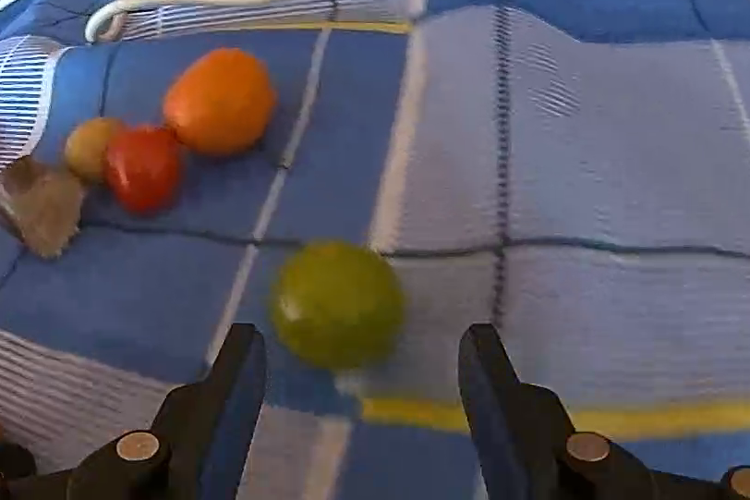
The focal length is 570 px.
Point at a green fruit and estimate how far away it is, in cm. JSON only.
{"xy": [334, 298], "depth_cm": 12.9}
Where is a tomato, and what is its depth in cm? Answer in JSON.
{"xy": [144, 168], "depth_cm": 18.3}
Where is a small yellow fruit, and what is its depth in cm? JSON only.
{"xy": [88, 139], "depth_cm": 19.3}
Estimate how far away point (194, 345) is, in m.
0.15
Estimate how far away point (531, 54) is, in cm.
20.2
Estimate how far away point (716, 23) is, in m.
0.20
